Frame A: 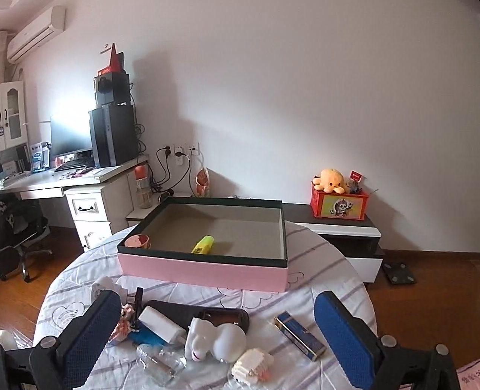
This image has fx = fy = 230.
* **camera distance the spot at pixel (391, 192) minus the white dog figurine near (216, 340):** 46.5 inches
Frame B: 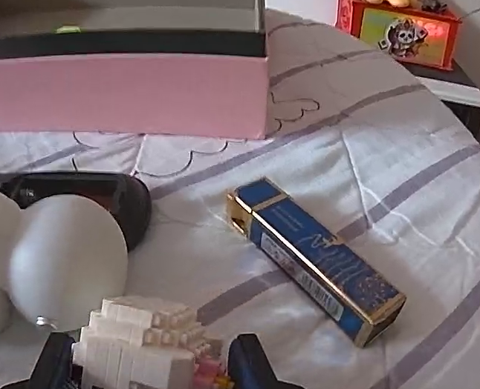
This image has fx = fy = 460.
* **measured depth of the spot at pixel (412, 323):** 6.0 inches
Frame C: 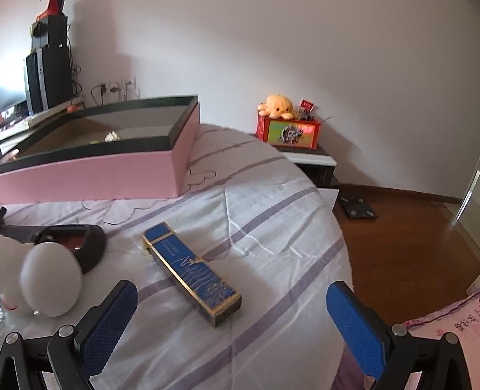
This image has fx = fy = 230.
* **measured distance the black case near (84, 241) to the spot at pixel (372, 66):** 65.8 inches
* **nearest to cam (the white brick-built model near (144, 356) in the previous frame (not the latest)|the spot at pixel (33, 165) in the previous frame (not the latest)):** the white brick-built model near (144, 356) in the previous frame (not the latest)
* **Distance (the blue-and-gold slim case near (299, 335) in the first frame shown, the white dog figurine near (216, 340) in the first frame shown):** 4.0 inches
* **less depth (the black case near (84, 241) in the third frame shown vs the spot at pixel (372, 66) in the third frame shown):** the black case near (84, 241) in the third frame shown
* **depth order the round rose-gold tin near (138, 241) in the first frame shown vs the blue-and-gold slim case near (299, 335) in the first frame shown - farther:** the round rose-gold tin
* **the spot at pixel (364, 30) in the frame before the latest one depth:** 44.7 inches
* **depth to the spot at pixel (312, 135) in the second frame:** 9.7 inches
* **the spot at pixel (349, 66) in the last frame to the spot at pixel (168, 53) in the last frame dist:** 42.9 inches
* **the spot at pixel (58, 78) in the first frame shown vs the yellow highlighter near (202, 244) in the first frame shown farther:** the spot at pixel (58, 78) in the first frame shown
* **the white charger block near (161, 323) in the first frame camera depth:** 8.7 inches
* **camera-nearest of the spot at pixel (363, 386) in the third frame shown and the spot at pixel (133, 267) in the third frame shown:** the spot at pixel (363, 386) in the third frame shown
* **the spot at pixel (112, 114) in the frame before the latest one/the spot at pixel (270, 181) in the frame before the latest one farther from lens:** the spot at pixel (112, 114) in the frame before the latest one
